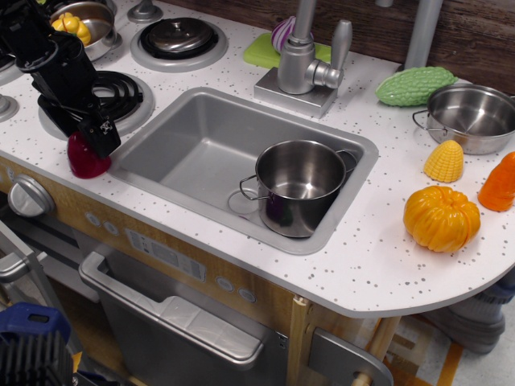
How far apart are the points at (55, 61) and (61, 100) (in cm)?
3.6
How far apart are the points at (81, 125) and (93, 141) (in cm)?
1.9
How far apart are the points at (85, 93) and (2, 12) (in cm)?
9.2
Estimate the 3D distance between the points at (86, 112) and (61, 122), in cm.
8.5
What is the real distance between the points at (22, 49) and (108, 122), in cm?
9.1
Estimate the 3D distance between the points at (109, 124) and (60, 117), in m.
0.07
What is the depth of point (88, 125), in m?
0.45
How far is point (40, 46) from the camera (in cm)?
41.2
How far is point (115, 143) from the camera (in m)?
0.49
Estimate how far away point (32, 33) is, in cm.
40.3
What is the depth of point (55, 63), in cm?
42.8
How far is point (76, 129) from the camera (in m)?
0.52
